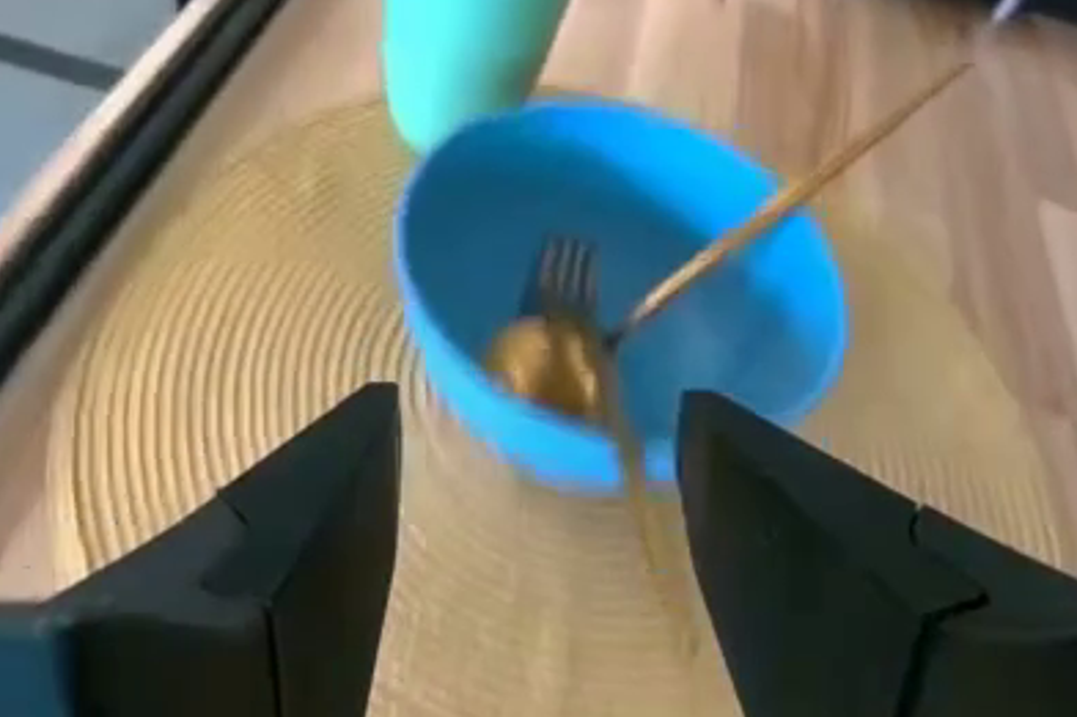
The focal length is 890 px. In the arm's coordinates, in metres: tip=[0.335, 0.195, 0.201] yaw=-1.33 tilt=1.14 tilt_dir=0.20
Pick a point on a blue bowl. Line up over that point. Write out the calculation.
Blue bowl: at (570, 166)
Where the gripper would land: below the image
Offset right in the image ≈ 0.037 m
Offset up in the image ≈ 0.216 m
Image right, in the arm's axes = (cos(yaw), sin(yaw)) = (cos(-1.33), sin(-1.33)) = (0.238, -0.971)
Image up, in the arm's axes = (-sin(yaw), cos(yaw)) = (0.971, 0.238)
Move = offset right × image right + offset up × image up = 0.037 × (0.238, -0.971) + 0.216 × (0.971, 0.238) = (0.219, 0.015) m
New position = tip + move = (0.335, 0.195) + (0.219, 0.015) = (0.554, 0.210) m
Distance to move = √(0.219² + 0.015²) = 0.220 m
Lined up before moving (within 0.02 m)? 0.220 ≥ 0.02, so no
